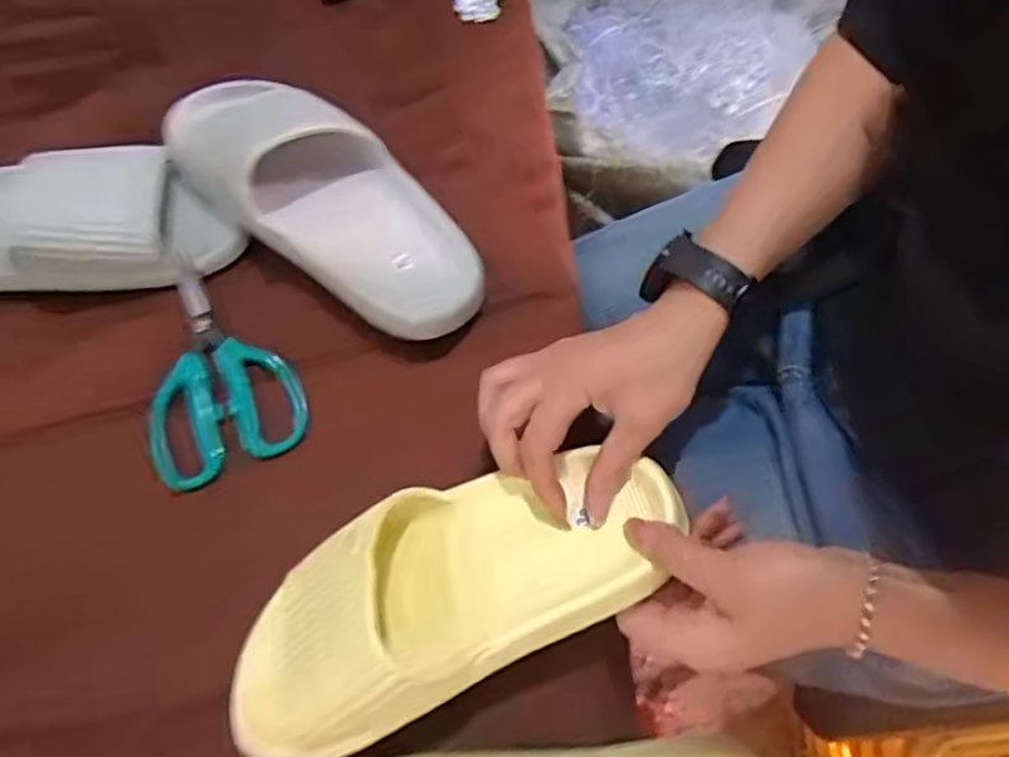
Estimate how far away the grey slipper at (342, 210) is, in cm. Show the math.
Edges: (182, 98), (478, 313)
Physical size across the line of sight ≈ 24.5 cm
Apparent size = √((478 - 182)² + (313 - 98)²) = 366 px
Focal length ≈ 750 px
Distance from the camera = focal length × physical size / apparent size = 750 × 24.5 / 366 = 50.2 cm
